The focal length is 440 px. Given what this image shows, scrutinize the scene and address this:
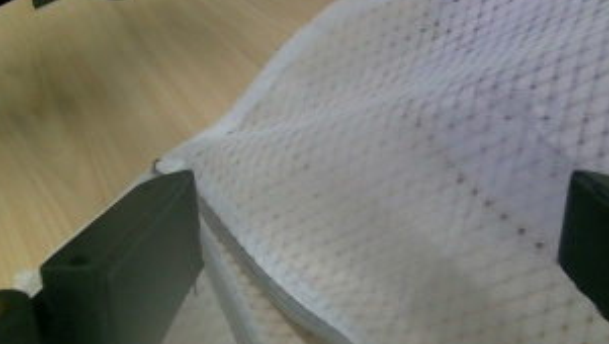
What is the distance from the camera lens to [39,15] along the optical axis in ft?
1.231

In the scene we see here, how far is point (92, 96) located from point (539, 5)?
26.4cm

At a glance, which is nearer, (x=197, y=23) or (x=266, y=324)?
(x=266, y=324)

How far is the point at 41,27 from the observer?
0.363 m

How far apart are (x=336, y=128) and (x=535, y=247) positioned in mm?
95

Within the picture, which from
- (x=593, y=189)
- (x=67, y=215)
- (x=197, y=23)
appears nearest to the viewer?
(x=593, y=189)

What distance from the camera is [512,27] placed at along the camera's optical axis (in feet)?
0.610

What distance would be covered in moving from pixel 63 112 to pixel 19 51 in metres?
0.101

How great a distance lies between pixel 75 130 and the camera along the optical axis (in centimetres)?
27.8

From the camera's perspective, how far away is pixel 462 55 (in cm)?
19.2

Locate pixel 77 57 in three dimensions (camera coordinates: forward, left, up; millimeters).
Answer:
(325, 160, 82)

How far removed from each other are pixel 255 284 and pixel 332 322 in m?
0.040

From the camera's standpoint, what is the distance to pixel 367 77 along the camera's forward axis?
21.2 centimetres

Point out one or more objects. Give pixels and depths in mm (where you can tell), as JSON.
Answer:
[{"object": "mesh bag", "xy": [480, 124]}, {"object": "tabletop", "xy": [98, 92], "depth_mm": 294}]

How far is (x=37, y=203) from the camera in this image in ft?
0.819

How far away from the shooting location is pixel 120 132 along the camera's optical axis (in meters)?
0.267

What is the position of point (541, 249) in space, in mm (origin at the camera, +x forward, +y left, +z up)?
(143, -80, -26)

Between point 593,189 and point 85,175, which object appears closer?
point 593,189
